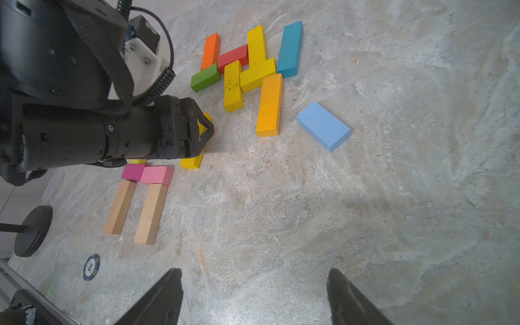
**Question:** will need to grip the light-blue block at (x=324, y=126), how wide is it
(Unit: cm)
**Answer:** Roughly 3.2 cm.

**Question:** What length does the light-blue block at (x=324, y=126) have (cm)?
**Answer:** Roughly 6.2 cm.

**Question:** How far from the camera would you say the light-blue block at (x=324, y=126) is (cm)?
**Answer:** Roughly 21.4 cm.

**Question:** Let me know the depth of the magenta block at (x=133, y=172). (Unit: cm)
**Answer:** Roughly 34.6 cm.

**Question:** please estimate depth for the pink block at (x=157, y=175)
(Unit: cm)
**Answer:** Roughly 31.3 cm.

